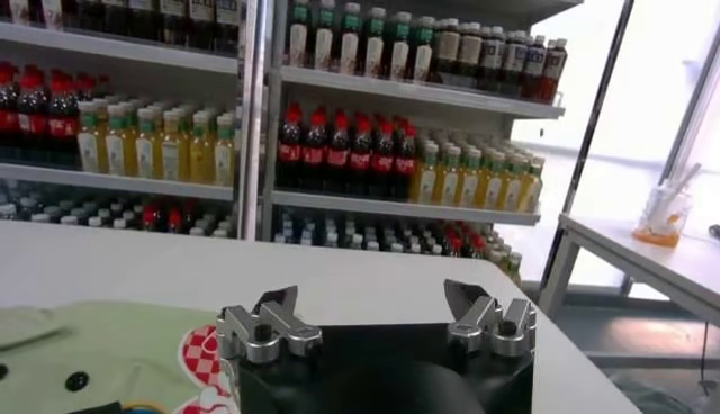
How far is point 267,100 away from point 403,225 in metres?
0.69

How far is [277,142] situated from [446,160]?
20.63 inches

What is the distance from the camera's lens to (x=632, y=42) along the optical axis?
169.9cm

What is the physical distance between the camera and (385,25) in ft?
3.56

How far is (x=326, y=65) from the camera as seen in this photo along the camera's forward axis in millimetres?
1085

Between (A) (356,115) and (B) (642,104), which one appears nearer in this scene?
(A) (356,115)

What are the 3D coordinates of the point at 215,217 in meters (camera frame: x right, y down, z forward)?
(-0.506, 0.021, 1.264)

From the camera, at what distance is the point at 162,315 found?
1.196ft

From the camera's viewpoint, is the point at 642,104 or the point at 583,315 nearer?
the point at 642,104

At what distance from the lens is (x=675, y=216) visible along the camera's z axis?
915 millimetres

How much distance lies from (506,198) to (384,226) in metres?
0.44

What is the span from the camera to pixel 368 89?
108.4 centimetres

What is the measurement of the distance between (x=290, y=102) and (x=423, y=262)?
37.44 inches

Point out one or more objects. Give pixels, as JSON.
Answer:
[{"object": "shirt", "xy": [102, 353]}]

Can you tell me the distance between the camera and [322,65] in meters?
1.08

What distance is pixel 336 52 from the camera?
1.09 metres

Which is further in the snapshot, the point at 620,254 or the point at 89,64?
the point at 89,64

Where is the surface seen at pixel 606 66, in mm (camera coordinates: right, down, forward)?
(693, -413, 1056)
